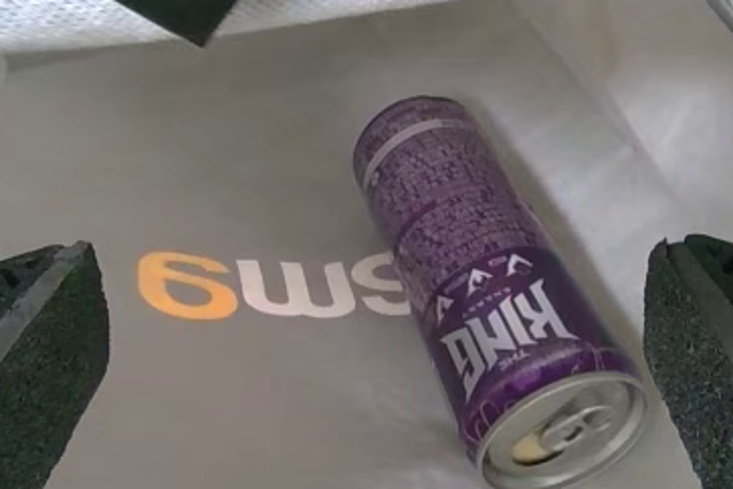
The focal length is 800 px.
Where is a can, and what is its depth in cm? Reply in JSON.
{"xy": [546, 395], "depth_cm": 24.0}
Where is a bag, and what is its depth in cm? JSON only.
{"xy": [233, 241], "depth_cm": 35.0}
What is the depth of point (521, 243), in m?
0.278
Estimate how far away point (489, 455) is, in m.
0.248
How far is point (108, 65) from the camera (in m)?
0.428
